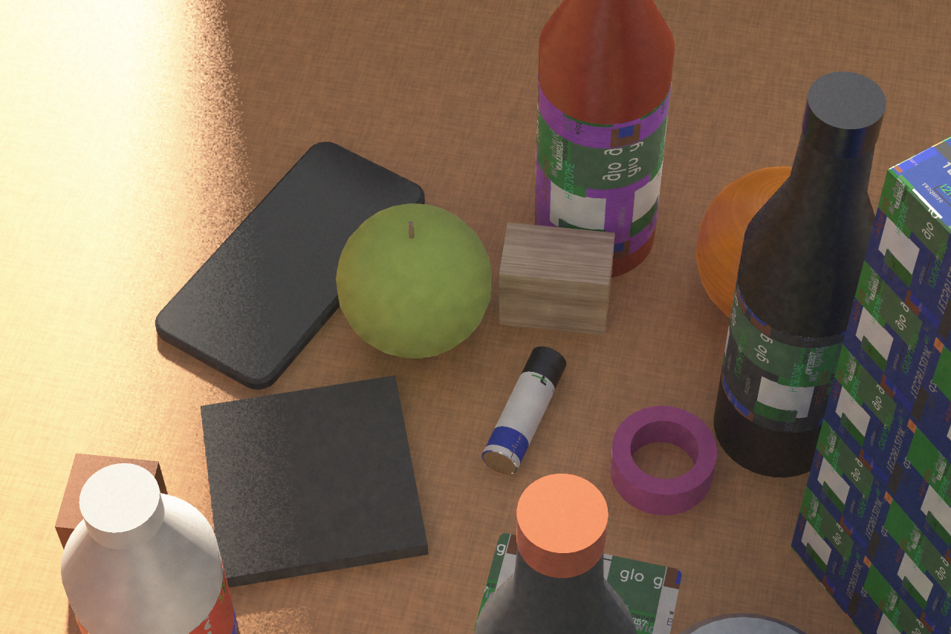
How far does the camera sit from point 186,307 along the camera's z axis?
0.945 m

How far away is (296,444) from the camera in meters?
0.896

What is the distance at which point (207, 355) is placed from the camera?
0.928 meters

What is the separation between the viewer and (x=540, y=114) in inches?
35.25

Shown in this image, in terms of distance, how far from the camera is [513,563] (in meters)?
0.867

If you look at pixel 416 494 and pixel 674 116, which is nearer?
pixel 416 494

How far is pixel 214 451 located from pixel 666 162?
29.2 cm

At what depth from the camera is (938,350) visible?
2.219ft

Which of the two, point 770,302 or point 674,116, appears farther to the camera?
point 674,116

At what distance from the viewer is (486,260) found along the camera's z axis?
90.9cm

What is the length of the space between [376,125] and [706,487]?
11.23 inches

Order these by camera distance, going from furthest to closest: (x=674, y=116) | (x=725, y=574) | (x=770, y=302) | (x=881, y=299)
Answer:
1. (x=674, y=116)
2. (x=725, y=574)
3. (x=770, y=302)
4. (x=881, y=299)

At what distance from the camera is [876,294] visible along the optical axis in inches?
27.47

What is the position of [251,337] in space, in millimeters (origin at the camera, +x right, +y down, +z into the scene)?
(-111, 10, 934)

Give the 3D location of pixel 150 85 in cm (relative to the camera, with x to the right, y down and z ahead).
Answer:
(-18.0, -12.9, 104.6)

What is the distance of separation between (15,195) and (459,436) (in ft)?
0.922

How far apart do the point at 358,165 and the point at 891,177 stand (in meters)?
0.404
